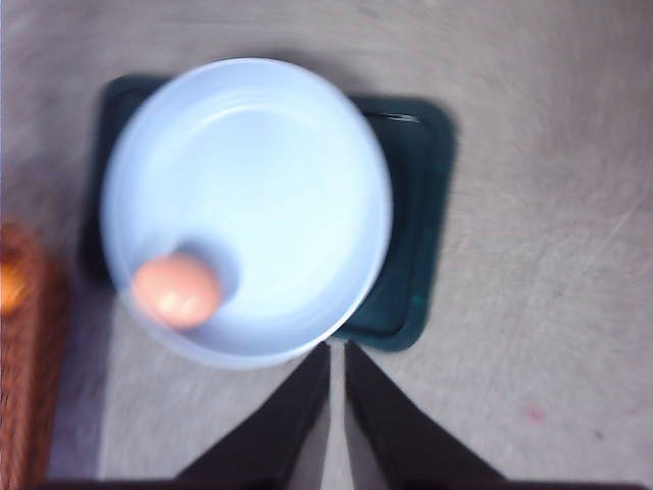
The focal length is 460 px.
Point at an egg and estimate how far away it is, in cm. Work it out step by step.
Position in the image: (176, 288)
Edge pixels: (148, 261), (207, 319)
Span in the image = √((207 − 148)² + (319 − 261)²) = 83 px
Physical span ≈ 5.3 cm
Depth = focal length × physical span / span in the image = 460 × 5.3 / 83 = 29.4 cm
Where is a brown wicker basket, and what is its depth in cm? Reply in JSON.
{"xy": [33, 331], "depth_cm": 30.6}
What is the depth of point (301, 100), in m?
0.30
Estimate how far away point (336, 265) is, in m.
0.30
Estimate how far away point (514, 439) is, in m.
0.28
